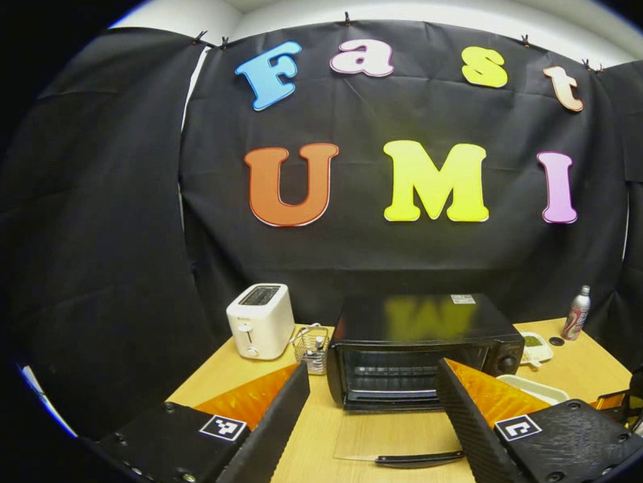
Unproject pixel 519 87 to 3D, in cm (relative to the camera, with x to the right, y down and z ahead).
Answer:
(64.2, -66.0, 55.6)

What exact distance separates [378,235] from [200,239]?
23.65 inches

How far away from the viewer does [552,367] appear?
1.094ft

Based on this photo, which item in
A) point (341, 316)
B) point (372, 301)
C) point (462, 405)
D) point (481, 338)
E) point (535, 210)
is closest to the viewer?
point (462, 405)

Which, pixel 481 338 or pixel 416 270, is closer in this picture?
pixel 481 338

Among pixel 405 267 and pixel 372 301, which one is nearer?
pixel 372 301

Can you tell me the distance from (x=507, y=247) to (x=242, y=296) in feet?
2.555

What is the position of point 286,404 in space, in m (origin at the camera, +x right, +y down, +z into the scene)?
(-0.022, 0.086, 0.100)

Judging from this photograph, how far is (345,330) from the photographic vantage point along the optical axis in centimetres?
38.8

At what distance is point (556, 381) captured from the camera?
0.948ft

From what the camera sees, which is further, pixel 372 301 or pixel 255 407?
pixel 372 301

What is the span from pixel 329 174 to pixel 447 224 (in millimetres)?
387

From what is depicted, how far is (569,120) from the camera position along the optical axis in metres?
0.492

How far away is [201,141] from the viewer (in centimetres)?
76.4

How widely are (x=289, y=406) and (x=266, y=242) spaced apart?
0.721 m

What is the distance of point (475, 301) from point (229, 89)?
1063mm

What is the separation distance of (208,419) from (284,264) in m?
0.732

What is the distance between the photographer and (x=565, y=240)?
22.33 inches

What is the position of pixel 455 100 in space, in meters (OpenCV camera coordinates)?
(0.393, -0.530, 0.632)

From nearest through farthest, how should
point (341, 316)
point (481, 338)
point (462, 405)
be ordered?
point (462, 405) < point (481, 338) < point (341, 316)

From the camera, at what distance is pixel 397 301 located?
0.483 m

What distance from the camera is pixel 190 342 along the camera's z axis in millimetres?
766

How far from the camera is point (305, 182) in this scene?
762 mm
